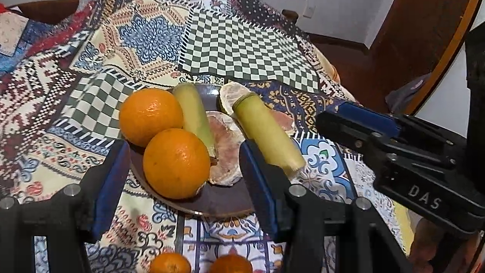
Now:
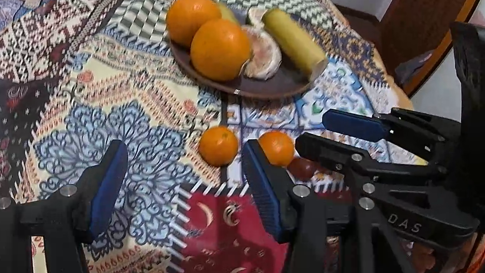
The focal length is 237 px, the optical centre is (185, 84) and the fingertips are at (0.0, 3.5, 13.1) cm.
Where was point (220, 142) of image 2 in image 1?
[170, 272]
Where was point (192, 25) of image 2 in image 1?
[145, 132]
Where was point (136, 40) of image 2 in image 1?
[90, 137]
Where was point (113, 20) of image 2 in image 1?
[65, 112]
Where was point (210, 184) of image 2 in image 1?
out of view
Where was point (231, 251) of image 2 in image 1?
out of view
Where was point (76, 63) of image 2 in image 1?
[25, 172]
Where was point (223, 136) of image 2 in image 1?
[173, 267]
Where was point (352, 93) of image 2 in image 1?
[333, 182]
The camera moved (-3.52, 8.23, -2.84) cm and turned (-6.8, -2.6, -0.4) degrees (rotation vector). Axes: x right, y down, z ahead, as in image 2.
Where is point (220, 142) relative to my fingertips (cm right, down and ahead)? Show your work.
Same point in image 1: (170, 272)
Lens distortion: too large to triangulate
Depth by eye ≈ 18.5 cm
Right of the camera ≈ 2.8 cm
Down from the camera ≈ 4.7 cm
Offset = (right, down, depth) − fingertips = (2.8, 4.7, 18.5) − (0.0, 3.5, 13.1) = (2.8, 1.2, 5.4) cm
Between the fingers? no
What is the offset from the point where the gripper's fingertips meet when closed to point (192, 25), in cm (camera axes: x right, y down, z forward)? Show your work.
Same point in image 1: (145, 132)
Lens distortion: small
With the camera's turn undone = (145, 132) rotated by (6.8, 2.6, 0.4) degrees = (156, 103)
Disparity in y = 103 − 25 = 78 px
Pixels from centre = 103 − 84 = 19 px
Depth = (focal length × move down − pixels from centre × move ahead) ÷ disparity = (237 × 8.23 − 19 × (-2.84)) ÷ 78 = (1950.51 − (-53.96)) ÷ 78 = 2004.47 ÷ 78 = 25.7 cm
Right of the camera ≈ 0.8 cm
Down from the camera ≈ -6.6 cm
Offset = (right, down, depth) − fingertips = (0.8, -6.6, 25.7) − (0.0, 3.5, 13.1) = (0.8, -10.1, 12.6) cm
Between the fingers? no
